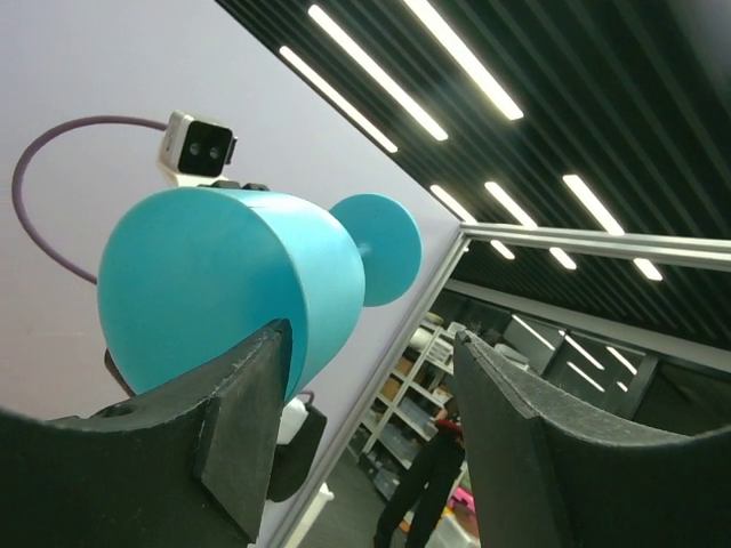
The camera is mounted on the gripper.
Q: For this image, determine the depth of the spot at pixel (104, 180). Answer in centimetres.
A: 72.7 centimetres.
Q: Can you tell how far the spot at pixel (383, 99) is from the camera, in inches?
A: 130.8 inches.
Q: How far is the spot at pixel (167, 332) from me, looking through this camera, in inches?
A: 6.4 inches.
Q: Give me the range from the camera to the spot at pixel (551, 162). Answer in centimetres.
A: 273.4 centimetres.
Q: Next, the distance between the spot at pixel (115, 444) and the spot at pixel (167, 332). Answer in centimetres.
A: 12.4 centimetres.
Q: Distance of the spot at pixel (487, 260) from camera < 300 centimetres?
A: No.
